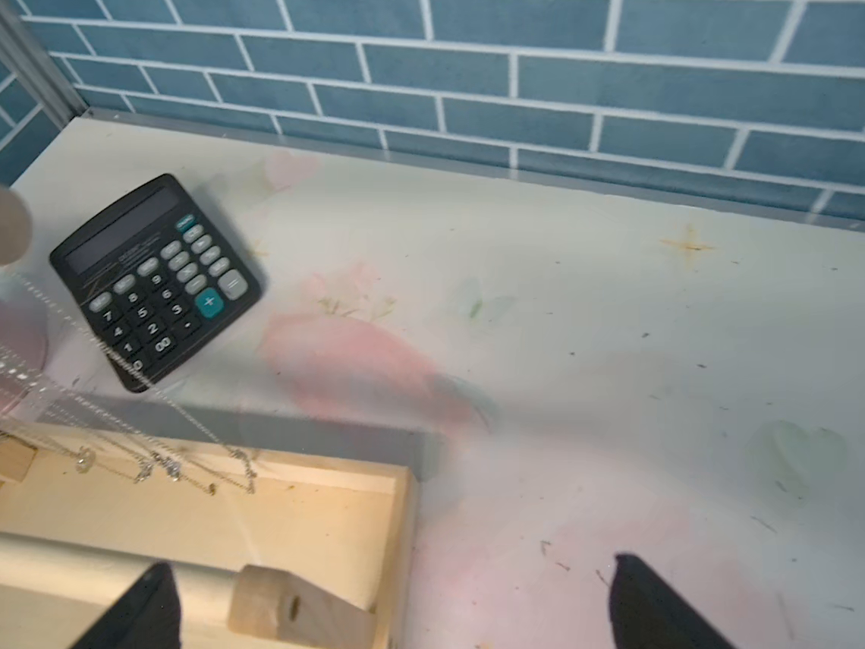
**Question:** Estimate the left/right move needed to align the gripper with the black calculator at (158,281).
**Answer:** 180 millimetres to the left

**Question:** how far till the fingertips are even with the black calculator at (158,281)
**Answer:** 301 millimetres

